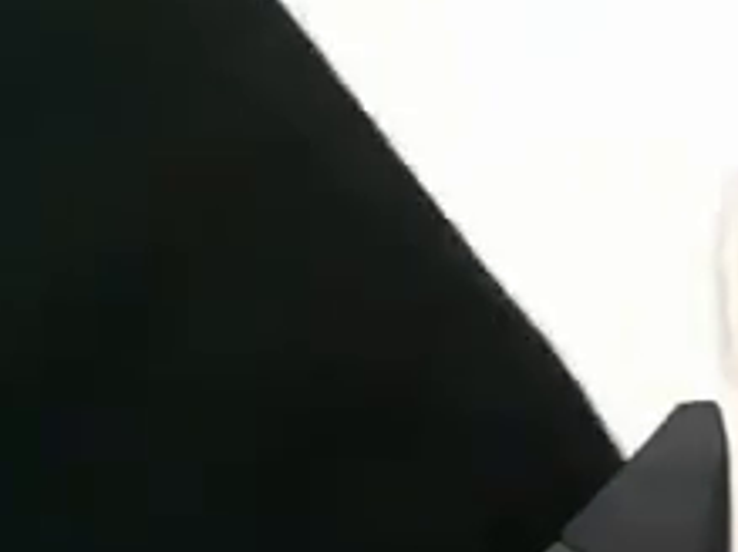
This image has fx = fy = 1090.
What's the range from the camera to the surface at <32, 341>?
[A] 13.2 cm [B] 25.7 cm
A
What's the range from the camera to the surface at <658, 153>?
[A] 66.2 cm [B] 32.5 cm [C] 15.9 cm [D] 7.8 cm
C
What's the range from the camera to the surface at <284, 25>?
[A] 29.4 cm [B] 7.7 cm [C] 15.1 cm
C
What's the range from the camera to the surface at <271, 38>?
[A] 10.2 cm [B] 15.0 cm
B
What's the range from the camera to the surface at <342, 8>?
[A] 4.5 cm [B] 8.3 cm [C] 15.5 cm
C
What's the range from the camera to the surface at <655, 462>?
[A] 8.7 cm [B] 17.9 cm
A
